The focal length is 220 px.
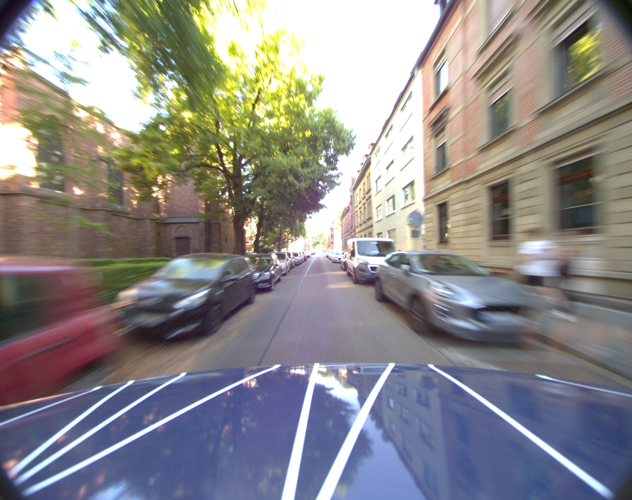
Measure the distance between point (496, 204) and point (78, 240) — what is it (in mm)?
26264

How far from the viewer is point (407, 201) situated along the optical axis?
15728 mm

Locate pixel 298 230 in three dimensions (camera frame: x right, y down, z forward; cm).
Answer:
(-366, -438, 4353)

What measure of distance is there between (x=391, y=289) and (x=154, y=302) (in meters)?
4.81

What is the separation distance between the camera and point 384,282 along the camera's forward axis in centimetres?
591

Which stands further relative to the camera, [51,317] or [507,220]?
[507,220]

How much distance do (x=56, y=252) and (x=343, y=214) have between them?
50.1 metres

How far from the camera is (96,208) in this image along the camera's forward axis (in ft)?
57.9

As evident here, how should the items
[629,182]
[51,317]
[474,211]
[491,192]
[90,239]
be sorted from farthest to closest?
[90,239]
[474,211]
[491,192]
[629,182]
[51,317]

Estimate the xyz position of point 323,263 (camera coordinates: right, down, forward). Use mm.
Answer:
(719, 1329, 26966)

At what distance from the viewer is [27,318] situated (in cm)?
168

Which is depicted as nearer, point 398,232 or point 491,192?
point 491,192

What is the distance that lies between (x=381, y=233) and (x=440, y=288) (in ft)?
62.1

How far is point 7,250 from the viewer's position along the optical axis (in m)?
12.9

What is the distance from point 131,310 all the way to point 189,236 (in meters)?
26.0

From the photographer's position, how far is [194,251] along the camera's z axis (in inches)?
1039

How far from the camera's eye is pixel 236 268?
5749mm

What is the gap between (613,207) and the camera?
4654mm

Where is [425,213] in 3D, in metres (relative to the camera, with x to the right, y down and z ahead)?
(6.08, -2.19, 12.47)

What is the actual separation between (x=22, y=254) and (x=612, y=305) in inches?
973

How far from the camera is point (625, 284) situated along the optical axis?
442 centimetres

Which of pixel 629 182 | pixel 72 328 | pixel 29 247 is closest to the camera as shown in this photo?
pixel 72 328
